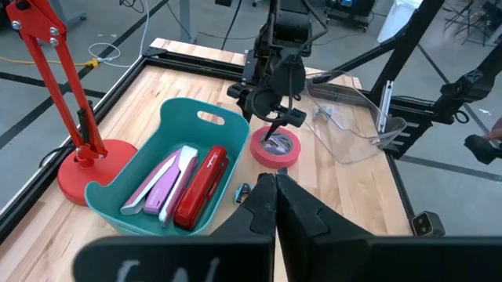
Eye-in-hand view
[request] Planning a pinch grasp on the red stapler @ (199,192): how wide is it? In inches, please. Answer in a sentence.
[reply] My estimate is 1.8 inches.
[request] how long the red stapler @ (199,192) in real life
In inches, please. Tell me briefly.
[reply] Best guess, 6.5 inches.
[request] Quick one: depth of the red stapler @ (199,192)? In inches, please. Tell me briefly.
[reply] Estimated at 17.6 inches.
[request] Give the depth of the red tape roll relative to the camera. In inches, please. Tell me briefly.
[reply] Estimated at 22.3 inches.
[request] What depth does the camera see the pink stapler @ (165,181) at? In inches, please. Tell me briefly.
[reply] 18.5 inches, roughly.
